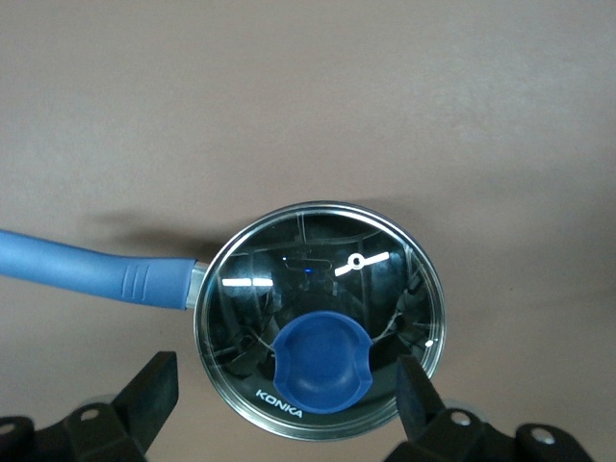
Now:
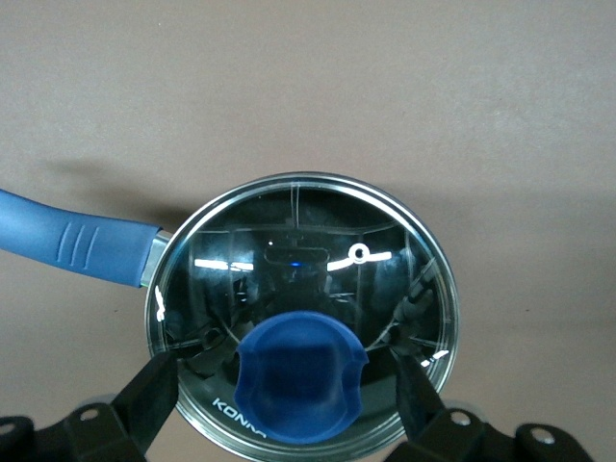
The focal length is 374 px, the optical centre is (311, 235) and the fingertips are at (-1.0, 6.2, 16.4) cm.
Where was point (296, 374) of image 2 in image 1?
[318, 360]
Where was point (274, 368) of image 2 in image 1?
[301, 357]
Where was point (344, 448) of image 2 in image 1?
[367, 419]
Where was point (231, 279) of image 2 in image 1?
[258, 294]
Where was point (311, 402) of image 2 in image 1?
[332, 382]
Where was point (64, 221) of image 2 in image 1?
[123, 265]
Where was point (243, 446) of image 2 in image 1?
[284, 427]
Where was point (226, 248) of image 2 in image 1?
[248, 267]
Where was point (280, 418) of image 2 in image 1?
[310, 396]
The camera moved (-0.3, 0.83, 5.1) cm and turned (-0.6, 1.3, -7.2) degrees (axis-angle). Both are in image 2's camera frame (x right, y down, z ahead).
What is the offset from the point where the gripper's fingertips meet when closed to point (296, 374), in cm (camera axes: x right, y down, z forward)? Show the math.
Same point in image 1: (318, 360)
Lens distortion: small
Corrected for the turn = (318, 360) rotated by (0.6, -1.3, 7.2) degrees = (294, 355)
Disparity in y = 355 - 374 = -19 px
Pixels from centre = 355 - 235 = 120 px
Depth = (focal length · move down - pixels from centre · move ahead) / disparity = (374 · 0.83 - 120 · 5.1) / (-19) = (310.42 - 612) / (-19) = -301.58 / (-19) = 15.9 cm
Right of the camera = (x - centre x) · depth / focal length = (296 - 311) · 15.9 / 374 = -0.6 cm
Down from the camera = (y - centre y) · depth / focal length = (374 - 235) · 15.9 / 374 = 5.9 cm
Offset = (right, down, depth) - fingertips = (-0.6, 5.9, 15.9) - (-1.0, 6.2, 16.4) = (0.4, -0.3, -0.5) cm
Is that point where the fingertips would close? yes
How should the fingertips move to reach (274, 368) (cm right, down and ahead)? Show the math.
Same point in image 1: (301, 357)
Lens distortion: small
Corrected for the turn = (301, 357) rotated by (0.6, -1.3, 7.2) degrees = (278, 350)
Disparity in y = 350 - 368 = -18 px
Pixels from centre = 350 - 235 = 115 px
Depth = (focal length · move down - pixels from centre · move ahead) / disparity = (374 · 0.83 - 115 · 5.1) / (-18) = (310.42 - 586.5) / (-18) = -276.08 / (-18) = 15.3 cm
Right of the camera = (x - centre x) · depth / focal length = (274 - 311) · 15.3 / 374 = -1.5 cm
Down from the camera = (y - centre y) · depth / focal length = (368 - 235) · 15.3 / 374 = 5.4 cm
Offset = (right, down, depth) - fingertips = (-1.5, 5.4, 15.3) - (-1.0, 6.2, 16.4) = (-0.5, -0.8, -1.1) cm
Is that point where the fingertips would close? yes
